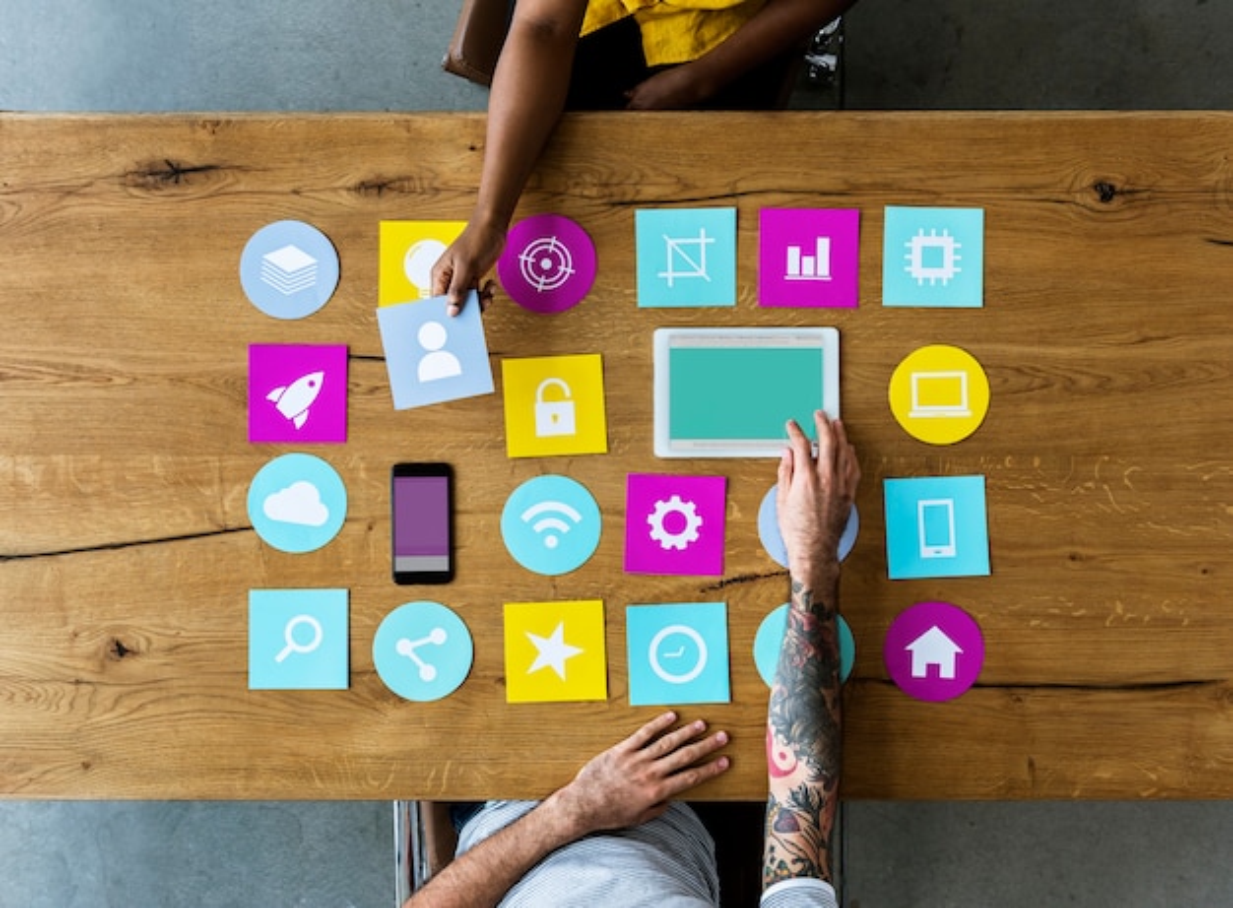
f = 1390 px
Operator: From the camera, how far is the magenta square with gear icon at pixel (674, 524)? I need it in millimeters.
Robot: Roughly 1581 millimeters from the viewpoint.
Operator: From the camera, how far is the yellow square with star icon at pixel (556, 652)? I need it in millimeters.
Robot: Roughly 1580 millimeters from the viewpoint.
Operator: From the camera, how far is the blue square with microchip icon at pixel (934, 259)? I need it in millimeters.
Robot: Roughly 1572 millimeters from the viewpoint.
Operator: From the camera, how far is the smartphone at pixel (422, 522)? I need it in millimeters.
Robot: Roughly 1578 millimeters from the viewpoint.
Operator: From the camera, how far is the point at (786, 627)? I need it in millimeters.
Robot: Roughly 1560 millimeters from the viewpoint.
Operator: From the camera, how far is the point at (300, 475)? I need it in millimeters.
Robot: Roughly 1585 millimeters from the viewpoint.
